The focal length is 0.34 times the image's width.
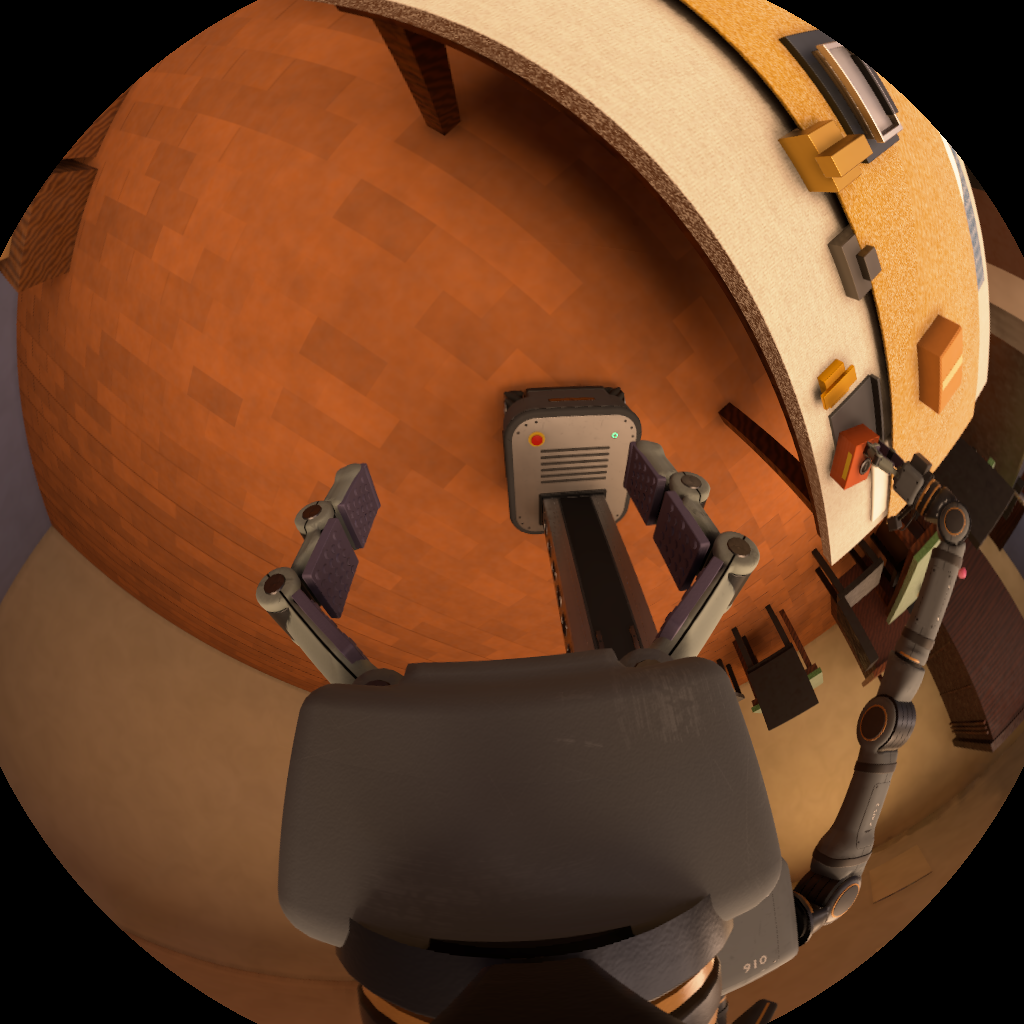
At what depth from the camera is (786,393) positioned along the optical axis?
396 millimetres

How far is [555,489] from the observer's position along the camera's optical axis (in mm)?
1075

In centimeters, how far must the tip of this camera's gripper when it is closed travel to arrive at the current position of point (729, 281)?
42.3

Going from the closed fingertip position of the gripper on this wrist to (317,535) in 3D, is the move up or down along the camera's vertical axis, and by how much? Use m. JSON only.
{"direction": "down", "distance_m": 0.024}

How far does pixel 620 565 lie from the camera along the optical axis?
85.1 cm

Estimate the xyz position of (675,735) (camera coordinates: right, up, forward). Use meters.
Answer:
(0.023, -0.032, 0.038)

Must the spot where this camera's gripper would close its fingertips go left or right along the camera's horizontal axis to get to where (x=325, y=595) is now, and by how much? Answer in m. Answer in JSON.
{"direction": "left", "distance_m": 0.051}

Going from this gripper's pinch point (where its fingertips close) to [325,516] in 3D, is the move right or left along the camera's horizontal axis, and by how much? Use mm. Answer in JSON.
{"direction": "left", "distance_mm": 57}

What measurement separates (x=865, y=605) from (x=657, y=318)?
3.31 m

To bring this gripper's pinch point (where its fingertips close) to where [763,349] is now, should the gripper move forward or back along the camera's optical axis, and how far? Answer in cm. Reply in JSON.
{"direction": "forward", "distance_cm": 22.8}

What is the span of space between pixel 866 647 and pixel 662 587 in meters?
1.56

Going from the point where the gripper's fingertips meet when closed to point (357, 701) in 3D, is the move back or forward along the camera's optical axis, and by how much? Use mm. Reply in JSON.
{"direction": "back", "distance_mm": 94}

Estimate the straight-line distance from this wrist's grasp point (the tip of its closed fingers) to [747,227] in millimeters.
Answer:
420

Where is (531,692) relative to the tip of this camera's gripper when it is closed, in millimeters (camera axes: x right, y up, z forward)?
(8, -44, -91)

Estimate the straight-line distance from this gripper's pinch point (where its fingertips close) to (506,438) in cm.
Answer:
83.6

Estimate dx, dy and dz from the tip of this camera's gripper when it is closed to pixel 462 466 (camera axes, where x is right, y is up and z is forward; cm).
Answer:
(-18.2, 15.6, 115.0)

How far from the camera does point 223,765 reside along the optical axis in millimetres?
1713

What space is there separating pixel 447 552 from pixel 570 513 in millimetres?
763

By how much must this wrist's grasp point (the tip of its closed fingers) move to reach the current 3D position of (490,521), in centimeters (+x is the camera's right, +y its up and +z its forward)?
(-8.7, -5.7, 133.7)

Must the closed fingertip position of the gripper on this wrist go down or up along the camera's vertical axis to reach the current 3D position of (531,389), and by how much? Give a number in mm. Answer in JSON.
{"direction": "up", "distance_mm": 365}
